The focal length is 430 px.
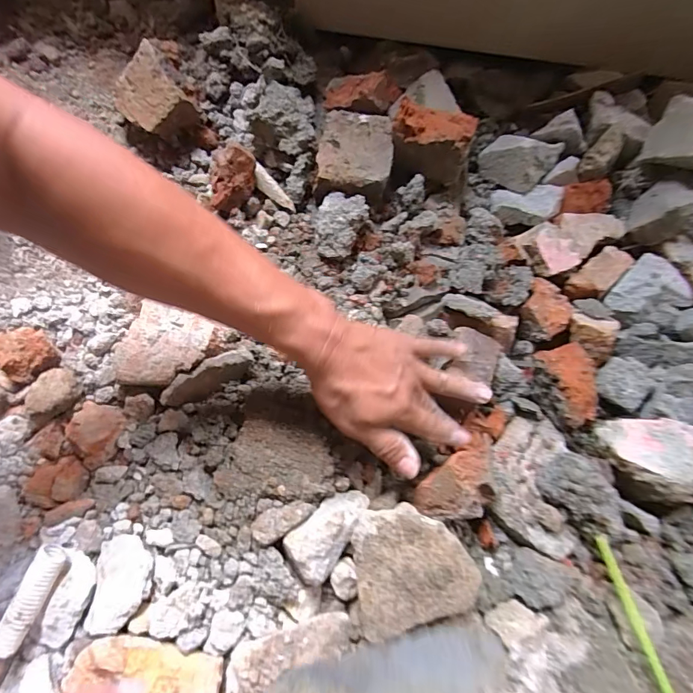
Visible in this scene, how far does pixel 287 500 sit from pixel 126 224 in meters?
0.240

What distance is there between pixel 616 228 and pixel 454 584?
1.242ft

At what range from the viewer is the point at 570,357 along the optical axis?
1.283 feet

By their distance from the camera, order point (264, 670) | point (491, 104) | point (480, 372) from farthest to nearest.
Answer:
point (491, 104) → point (480, 372) → point (264, 670)

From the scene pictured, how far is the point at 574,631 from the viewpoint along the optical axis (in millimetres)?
330

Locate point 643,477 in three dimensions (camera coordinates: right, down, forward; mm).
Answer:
(234, 103, 352)

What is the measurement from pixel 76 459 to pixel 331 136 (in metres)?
0.387

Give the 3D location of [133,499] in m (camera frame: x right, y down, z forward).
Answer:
(-0.175, 0.125, 0.344)

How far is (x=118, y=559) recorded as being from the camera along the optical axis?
12.48 inches

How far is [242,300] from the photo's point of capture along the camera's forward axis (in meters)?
0.267

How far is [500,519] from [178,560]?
10.23 inches

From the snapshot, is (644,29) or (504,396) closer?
(504,396)

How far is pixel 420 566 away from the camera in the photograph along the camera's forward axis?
0.316 meters

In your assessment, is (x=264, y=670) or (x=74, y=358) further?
(x=74, y=358)

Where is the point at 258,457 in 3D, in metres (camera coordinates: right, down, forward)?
(-0.071, 0.090, 0.344)

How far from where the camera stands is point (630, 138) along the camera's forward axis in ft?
1.529

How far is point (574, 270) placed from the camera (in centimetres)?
44.1

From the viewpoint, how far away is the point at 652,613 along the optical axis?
1.086 feet

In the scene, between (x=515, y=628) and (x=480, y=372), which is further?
(x=480, y=372)

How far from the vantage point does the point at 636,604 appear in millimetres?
331

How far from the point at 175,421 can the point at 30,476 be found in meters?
0.129

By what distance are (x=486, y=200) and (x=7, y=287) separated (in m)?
0.514

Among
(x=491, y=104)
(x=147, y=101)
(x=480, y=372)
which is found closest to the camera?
(x=480, y=372)
